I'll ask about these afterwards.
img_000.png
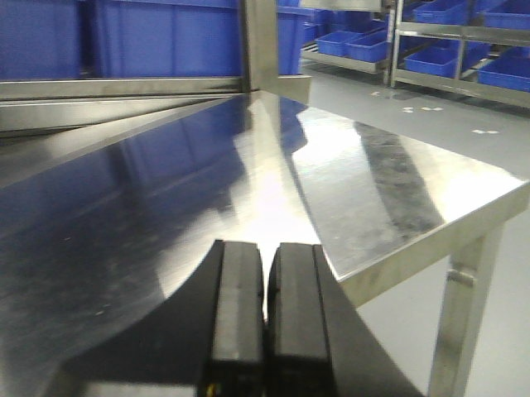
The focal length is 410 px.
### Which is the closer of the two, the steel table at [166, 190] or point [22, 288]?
point [22, 288]

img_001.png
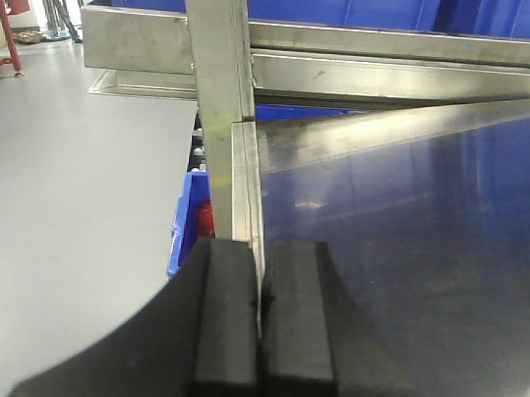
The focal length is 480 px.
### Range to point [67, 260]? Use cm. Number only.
149.5

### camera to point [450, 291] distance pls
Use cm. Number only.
30.3

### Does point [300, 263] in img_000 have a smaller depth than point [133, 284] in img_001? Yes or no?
Yes

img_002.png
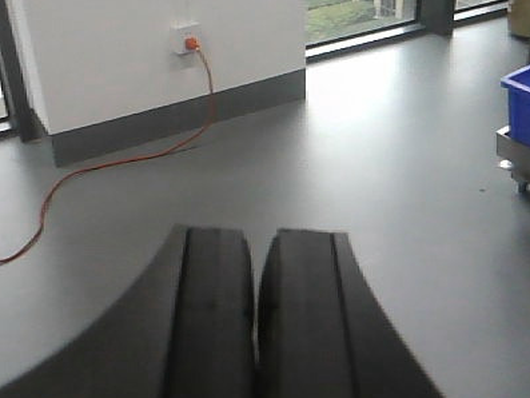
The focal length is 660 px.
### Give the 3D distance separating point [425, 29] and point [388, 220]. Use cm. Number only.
145.6

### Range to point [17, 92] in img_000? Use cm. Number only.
63.4

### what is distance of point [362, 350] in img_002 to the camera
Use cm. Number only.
8.6

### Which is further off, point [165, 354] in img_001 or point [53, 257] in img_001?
point [53, 257] in img_001

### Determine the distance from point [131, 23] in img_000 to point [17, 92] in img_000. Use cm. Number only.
22.0

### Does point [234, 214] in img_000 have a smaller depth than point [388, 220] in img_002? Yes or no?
Yes

